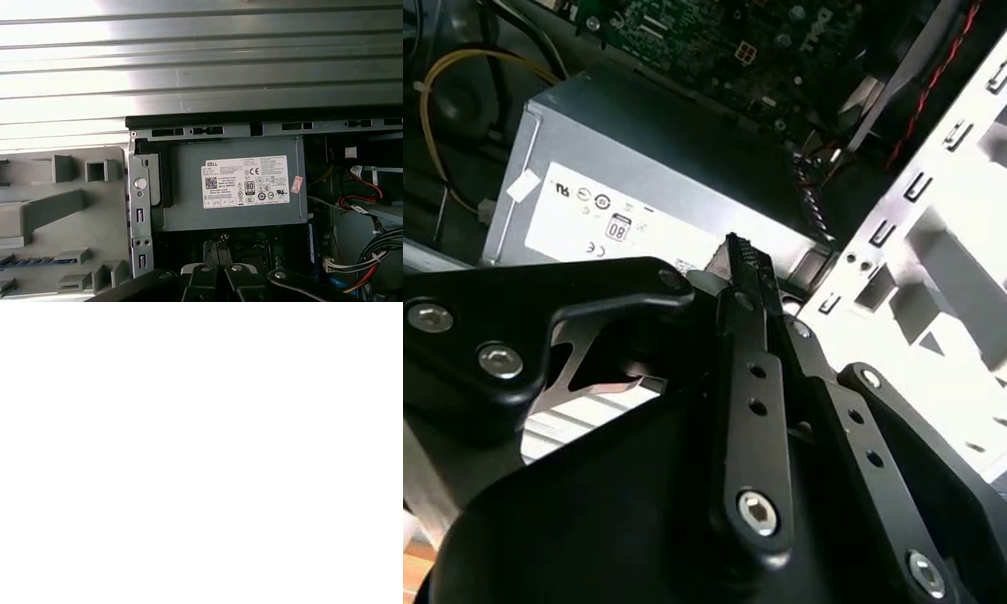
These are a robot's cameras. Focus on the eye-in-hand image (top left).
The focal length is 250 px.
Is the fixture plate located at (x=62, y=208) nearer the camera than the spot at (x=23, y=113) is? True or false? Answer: true
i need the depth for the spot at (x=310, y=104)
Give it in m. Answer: 0.382 m
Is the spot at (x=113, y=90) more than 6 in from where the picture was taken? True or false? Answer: true
